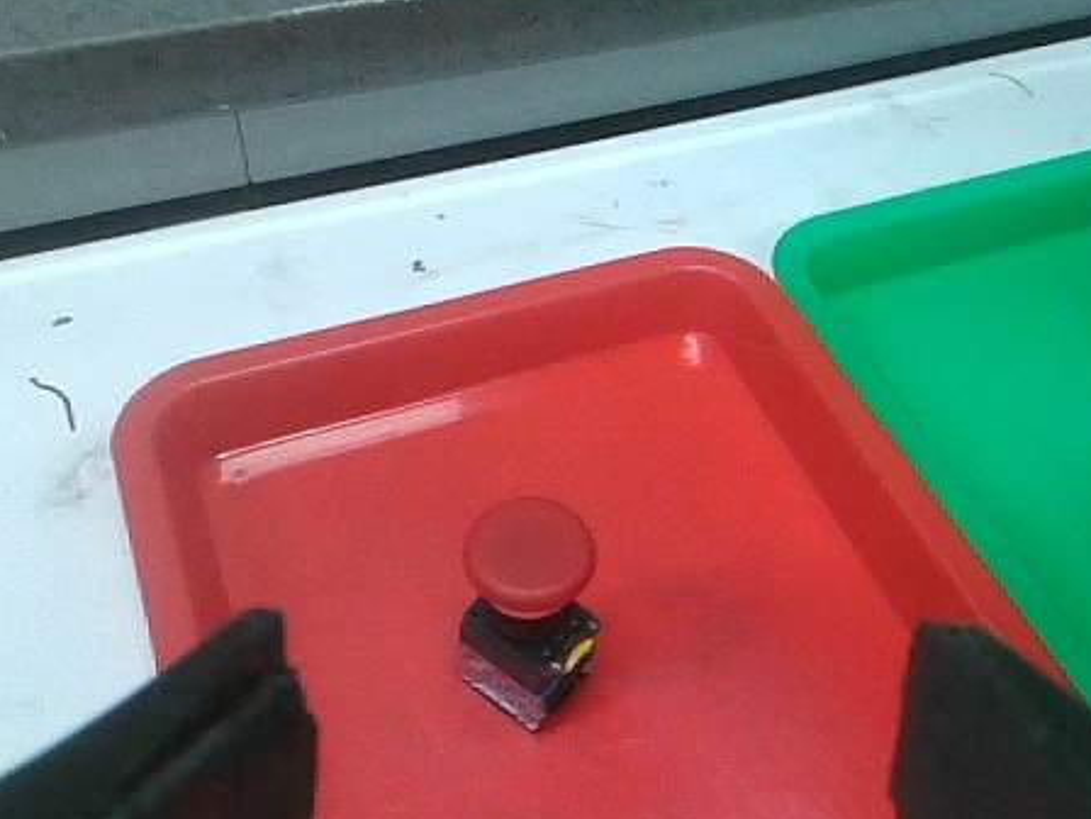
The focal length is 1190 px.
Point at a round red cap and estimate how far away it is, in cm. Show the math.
Location: (529, 554)
Edge pixels: (485, 598), (571, 512)
Apparent span = √((571 − 485)² + (598 − 512)²) = 122 px
Physical span ≈ 3.6 cm
Depth = focal length × physical span ÷ apparent span = 1190 × 3.6 ÷ 122 = 35.1 cm
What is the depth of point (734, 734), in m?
0.39
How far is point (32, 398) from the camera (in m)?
0.46
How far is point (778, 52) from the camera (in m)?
0.61
